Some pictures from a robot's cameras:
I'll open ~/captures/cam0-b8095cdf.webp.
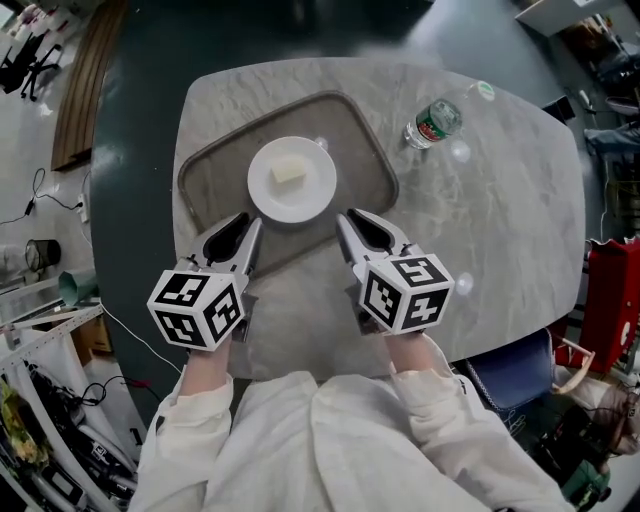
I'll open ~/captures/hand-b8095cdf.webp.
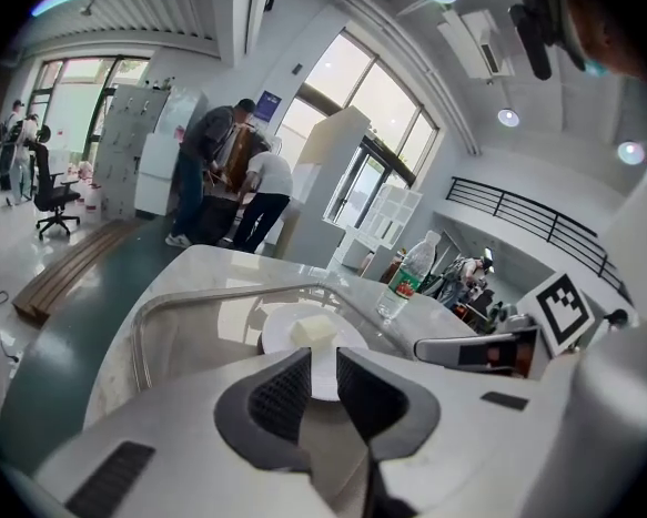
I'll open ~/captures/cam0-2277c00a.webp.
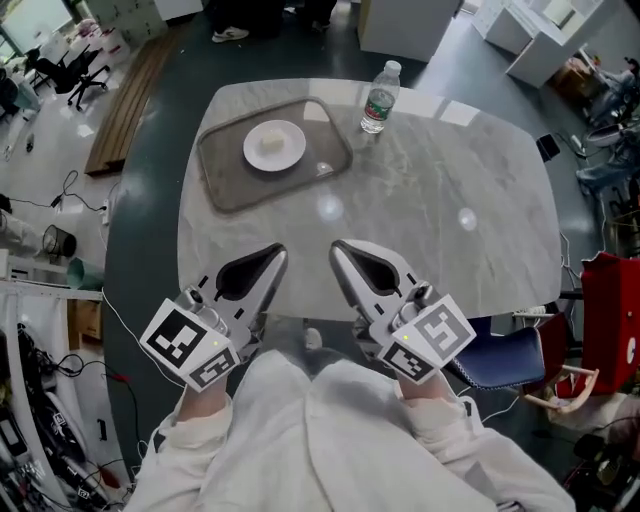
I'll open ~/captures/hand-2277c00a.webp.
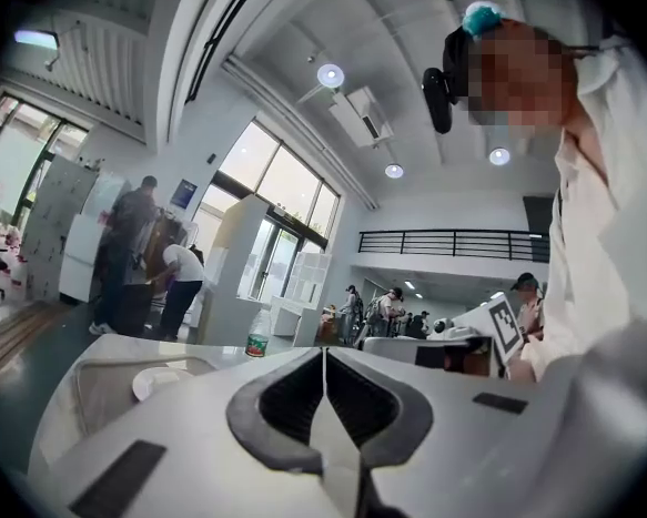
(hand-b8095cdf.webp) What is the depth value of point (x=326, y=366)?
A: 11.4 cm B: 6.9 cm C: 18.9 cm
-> C
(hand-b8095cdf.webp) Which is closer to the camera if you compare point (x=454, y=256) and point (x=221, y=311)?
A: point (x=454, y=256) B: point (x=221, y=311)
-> B
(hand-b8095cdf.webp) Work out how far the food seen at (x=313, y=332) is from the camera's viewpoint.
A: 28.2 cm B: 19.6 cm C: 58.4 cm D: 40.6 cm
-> B
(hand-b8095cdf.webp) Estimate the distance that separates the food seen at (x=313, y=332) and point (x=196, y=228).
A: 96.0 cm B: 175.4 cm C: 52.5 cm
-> B
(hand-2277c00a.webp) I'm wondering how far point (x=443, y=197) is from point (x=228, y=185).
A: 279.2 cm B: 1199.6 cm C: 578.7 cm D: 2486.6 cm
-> C
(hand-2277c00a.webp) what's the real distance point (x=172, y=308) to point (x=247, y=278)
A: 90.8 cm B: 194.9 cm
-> B
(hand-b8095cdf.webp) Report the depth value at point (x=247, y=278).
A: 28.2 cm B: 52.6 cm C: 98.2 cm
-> A
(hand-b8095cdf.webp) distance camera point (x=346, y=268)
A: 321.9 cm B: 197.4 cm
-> A
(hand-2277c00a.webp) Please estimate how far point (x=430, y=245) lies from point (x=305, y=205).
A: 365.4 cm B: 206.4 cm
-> A
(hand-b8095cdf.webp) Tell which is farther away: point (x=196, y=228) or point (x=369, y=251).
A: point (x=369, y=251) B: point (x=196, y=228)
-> A
